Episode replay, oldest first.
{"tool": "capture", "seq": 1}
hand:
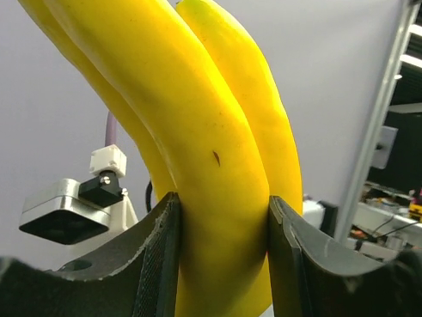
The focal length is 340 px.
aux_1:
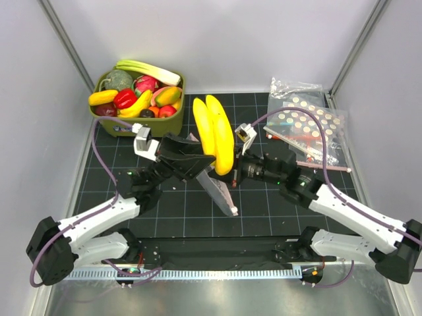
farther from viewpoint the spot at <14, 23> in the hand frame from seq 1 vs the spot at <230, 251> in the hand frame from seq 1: The spot at <14, 23> in the hand frame from seq 1
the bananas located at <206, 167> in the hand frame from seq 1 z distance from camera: 12 cm
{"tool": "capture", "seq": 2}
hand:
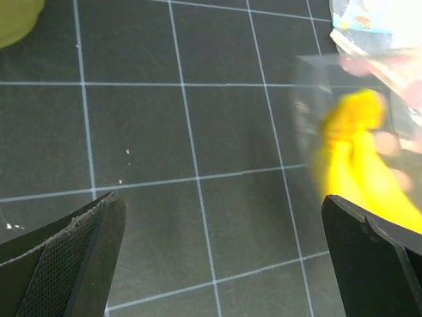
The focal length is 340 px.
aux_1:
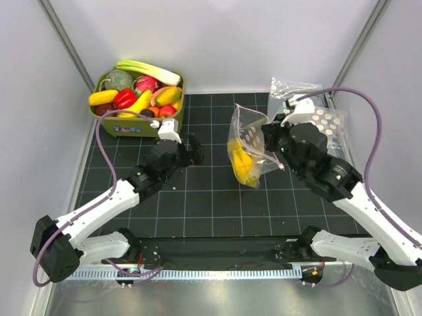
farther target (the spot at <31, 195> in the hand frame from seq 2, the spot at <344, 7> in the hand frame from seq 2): The spot at <344, 7> in the hand frame from seq 2
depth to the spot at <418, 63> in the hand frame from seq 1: 359 cm
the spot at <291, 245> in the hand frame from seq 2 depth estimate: 38 cm
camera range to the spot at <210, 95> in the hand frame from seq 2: 39 cm
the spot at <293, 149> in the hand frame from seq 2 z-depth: 41 cm
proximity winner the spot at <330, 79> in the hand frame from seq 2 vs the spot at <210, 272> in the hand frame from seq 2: The spot at <210, 272> in the hand frame from seq 2
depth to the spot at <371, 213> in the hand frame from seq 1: 89 cm
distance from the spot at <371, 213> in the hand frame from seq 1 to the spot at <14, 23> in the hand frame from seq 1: 95 cm
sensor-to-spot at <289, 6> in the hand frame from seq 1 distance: 74 cm
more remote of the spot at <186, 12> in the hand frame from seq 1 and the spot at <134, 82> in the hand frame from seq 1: The spot at <186, 12> in the hand frame from seq 1
